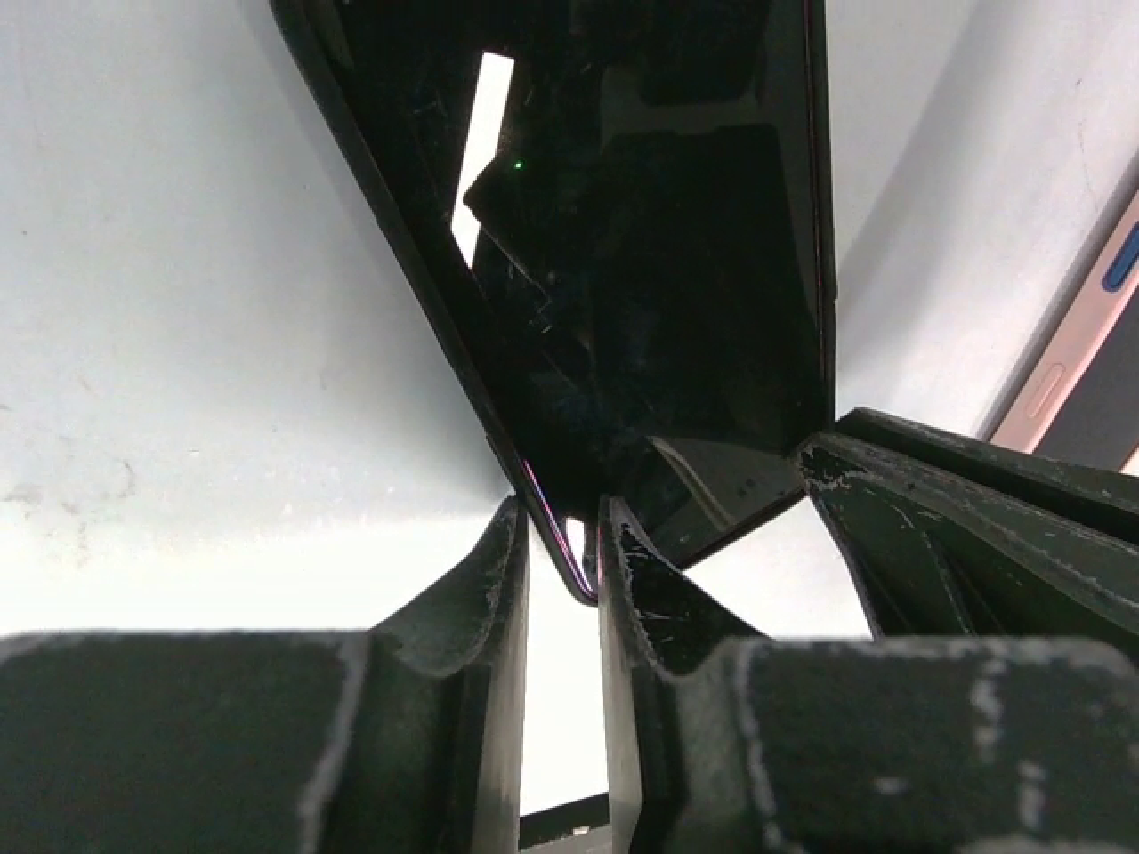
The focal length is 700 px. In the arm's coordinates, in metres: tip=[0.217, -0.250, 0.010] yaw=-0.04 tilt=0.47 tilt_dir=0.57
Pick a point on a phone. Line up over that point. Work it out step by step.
Phone: pixel (677, 267)
Spot straight below the gripper: (559, 503)
Gap right in the image ≈ 0.026 m
Gap up in the image ≈ 0.049 m
Image right, in the arm's axes = (cos(yaw), sin(yaw)) = (cos(-0.04), sin(-0.04)) = (0.999, -0.040)
Image up, in the arm's axes = (-sin(yaw), cos(yaw)) = (0.040, 0.999)
Move = gap right × image right + gap up × image up = 0.026 × (0.999, -0.040) + 0.049 × (0.040, 0.999) = (0.028, 0.048) m
Goal = tip + move = (0.217, -0.250) + (0.028, 0.048) = (0.245, -0.202) m
Distance to move = √(0.028² + 0.048²) = 0.056 m
Lined up before the move (within 0.02 m)? 0.056 ≥ 0.02, so no
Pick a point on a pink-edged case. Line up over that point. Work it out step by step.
Pink-edged case: pixel (1077, 347)
Spot straight below the gripper: (559, 503)
Gap right in the image ≈ 0.153 m
Gap up in the image ≈ 0.008 m
Image right, in the arm's axes = (cos(yaw), sin(yaw)) = (cos(-0.04), sin(-0.04)) = (0.999, -0.040)
Image up, in the arm's axes = (-sin(yaw), cos(yaw)) = (0.040, 0.999)
Move = gap right × image right + gap up × image up = 0.153 × (0.999, -0.040) + 0.008 × (0.040, 0.999) = (0.153, 0.002) m
Goal = tip + move = (0.217, -0.250) + (0.153, 0.002) = (0.370, -0.248) m
Distance to move = √(0.153² + 0.002²) = 0.153 m
Lined up before the move (within 0.02 m)? 0.153 ≥ 0.02, so no
